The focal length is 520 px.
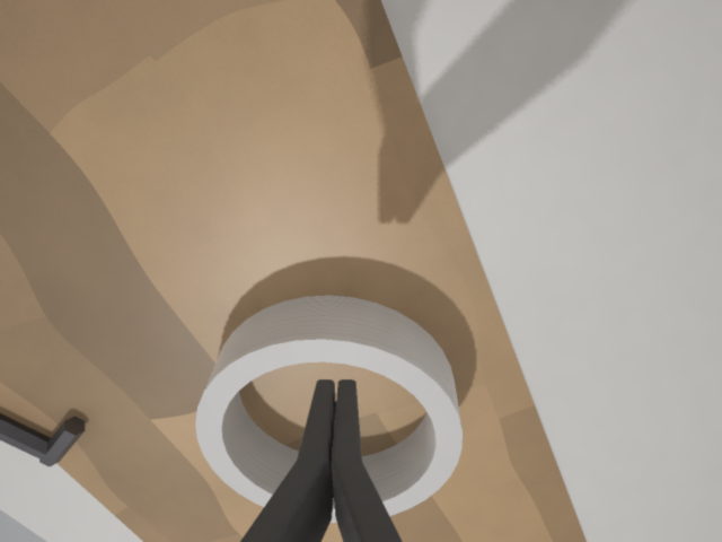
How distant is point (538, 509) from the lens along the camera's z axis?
23.7 centimetres

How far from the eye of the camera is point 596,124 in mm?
146

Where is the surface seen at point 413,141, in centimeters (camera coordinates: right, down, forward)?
(1.5, -3.7, 15.0)

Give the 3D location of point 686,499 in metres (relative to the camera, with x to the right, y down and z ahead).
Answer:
(0.145, 0.101, 0.229)

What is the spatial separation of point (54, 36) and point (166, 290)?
0.083 metres

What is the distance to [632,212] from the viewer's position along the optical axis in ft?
0.522

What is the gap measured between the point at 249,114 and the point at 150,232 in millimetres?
53

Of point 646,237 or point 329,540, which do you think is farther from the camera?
point 329,540

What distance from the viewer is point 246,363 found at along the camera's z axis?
6.51 inches

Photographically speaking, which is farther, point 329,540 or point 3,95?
point 329,540

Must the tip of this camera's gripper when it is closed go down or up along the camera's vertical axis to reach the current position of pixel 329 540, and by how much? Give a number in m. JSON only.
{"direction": "down", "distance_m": 0.098}

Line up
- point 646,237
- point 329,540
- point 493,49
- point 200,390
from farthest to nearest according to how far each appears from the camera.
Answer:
point 329,540 > point 200,390 > point 646,237 > point 493,49

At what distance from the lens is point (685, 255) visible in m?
0.166

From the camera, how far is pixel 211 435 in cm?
18.4

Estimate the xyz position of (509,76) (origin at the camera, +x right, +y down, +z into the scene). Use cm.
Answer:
(4.0, -5.3, 14.0)

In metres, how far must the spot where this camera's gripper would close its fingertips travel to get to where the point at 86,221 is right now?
0.105

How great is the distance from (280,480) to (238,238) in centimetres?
10.2

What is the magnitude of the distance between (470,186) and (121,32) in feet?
0.349

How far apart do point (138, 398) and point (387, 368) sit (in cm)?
11.1

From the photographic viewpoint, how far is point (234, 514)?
0.248 meters

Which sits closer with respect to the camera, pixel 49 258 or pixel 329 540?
pixel 49 258

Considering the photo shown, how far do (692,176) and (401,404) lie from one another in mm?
127

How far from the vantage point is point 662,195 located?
0.156m

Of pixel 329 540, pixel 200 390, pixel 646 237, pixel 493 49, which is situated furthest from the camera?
pixel 329 540

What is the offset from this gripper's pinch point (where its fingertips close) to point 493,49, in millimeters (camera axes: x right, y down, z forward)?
(41, -94, 6)

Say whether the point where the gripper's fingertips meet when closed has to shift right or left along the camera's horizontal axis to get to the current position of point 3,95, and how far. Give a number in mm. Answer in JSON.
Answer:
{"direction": "left", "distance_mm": 96}

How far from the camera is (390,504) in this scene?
200 millimetres
